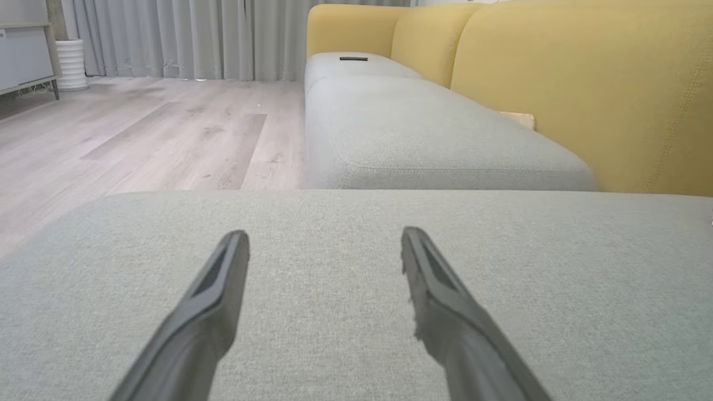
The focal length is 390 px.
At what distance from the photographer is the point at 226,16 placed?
3.455 m

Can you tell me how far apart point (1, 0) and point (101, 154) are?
1848mm

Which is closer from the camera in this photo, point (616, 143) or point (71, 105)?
point (616, 143)

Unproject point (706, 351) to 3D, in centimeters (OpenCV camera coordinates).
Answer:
(25.4, 11.0, 28.9)

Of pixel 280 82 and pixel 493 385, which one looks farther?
pixel 280 82

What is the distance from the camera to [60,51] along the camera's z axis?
262.4 centimetres

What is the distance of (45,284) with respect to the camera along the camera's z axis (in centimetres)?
30.6

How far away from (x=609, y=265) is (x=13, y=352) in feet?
1.621

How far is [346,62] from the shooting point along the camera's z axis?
205.7 cm

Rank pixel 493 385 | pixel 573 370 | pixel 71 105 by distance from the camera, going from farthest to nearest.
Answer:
pixel 71 105 → pixel 573 370 → pixel 493 385

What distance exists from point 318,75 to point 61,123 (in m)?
1.492

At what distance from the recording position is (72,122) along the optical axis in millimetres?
2043

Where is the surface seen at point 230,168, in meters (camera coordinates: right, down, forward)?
(-0.524, -0.134, 1.565)

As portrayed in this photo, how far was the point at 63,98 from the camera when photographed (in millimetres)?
2538

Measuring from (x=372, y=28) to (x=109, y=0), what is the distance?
7.993 ft

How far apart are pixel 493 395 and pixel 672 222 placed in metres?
0.556

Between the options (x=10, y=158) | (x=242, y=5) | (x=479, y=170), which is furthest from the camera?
(x=242, y=5)

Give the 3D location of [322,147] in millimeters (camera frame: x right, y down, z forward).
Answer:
(-81, -125, 915)

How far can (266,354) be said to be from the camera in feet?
0.834

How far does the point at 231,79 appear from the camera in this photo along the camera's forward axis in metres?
3.666

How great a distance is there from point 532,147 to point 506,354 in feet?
2.813

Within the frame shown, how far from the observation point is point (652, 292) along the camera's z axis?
34.3cm

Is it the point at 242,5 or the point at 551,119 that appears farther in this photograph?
the point at 242,5
